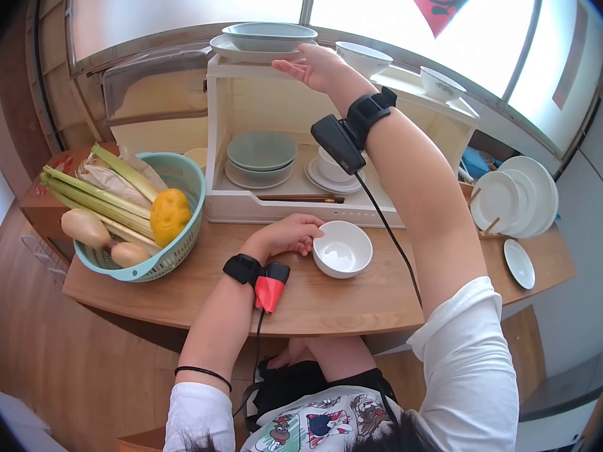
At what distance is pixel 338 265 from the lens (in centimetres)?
40.0

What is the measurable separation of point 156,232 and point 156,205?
40mm

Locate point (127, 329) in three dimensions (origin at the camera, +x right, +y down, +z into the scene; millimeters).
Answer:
(-596, 350, 572)

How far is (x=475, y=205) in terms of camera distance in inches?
21.60

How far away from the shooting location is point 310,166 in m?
0.525

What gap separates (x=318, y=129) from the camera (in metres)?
0.241

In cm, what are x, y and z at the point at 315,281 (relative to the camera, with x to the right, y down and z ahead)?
(2.4, 9.5, 39.2)

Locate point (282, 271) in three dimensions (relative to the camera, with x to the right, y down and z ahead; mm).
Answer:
(-28, 68, 343)

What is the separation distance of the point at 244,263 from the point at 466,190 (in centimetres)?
68.7

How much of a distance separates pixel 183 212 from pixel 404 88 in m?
0.501

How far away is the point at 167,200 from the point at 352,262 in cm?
32.3

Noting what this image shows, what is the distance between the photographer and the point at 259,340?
91.5cm

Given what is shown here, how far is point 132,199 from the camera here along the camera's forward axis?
0.322 m

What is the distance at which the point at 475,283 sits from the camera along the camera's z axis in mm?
147

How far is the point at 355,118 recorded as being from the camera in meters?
0.227

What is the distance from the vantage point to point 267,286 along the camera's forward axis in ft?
1.064

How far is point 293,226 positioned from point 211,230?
0.173 meters

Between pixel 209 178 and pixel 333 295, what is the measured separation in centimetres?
30.1
